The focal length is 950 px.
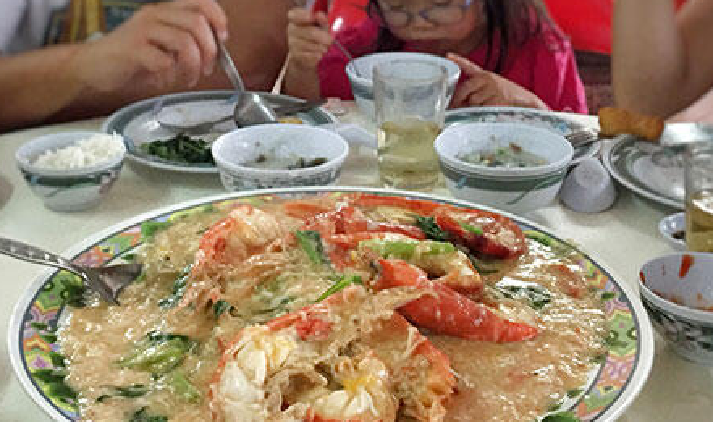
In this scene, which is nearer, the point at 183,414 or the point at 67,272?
the point at 183,414

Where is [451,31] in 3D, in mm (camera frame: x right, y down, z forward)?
(112, -212, 1123)

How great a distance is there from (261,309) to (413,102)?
0.38 m

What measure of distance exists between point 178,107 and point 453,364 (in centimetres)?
51

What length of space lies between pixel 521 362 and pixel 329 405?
0.60ft

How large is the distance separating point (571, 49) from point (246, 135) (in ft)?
1.40

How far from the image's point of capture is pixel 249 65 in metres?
1.04

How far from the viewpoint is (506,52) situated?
1.15 metres

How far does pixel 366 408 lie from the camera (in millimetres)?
675

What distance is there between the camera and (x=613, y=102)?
915mm

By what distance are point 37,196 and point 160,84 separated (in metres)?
0.18

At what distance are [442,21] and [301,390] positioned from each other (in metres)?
0.58

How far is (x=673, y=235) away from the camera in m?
1.02

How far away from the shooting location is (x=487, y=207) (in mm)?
1014

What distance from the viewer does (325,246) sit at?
2.78 ft

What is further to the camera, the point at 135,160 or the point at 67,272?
the point at 135,160

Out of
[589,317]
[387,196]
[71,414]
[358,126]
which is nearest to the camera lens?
[71,414]

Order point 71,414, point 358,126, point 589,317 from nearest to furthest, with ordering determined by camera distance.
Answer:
1. point 71,414
2. point 589,317
3. point 358,126

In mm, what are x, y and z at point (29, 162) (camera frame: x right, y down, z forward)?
(-360, -53, 1028)

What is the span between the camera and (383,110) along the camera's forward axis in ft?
3.60

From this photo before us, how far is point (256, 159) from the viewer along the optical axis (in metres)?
1.09

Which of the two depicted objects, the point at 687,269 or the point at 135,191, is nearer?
the point at 687,269

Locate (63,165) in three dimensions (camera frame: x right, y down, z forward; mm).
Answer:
(-321, -49, 1025)
